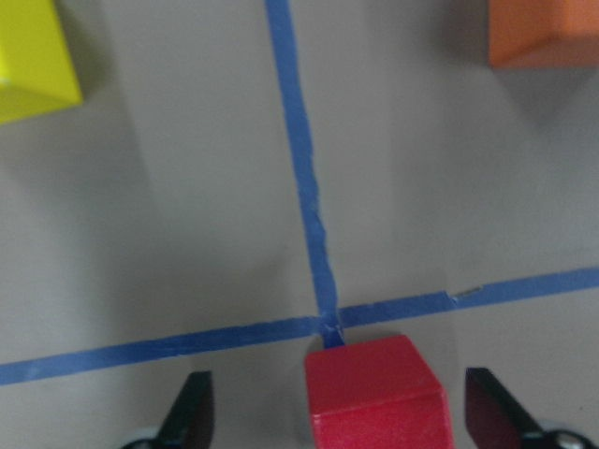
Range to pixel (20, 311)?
About 19.3 centimetres.

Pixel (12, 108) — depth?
15.7 centimetres from the camera.

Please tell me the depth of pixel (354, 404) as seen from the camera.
Depth: 15.3 centimetres.

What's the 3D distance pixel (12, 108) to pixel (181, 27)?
Around 7.0 centimetres, point to point.

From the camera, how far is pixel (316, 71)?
Maybe 18.0 centimetres.

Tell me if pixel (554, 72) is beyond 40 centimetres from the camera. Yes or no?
no

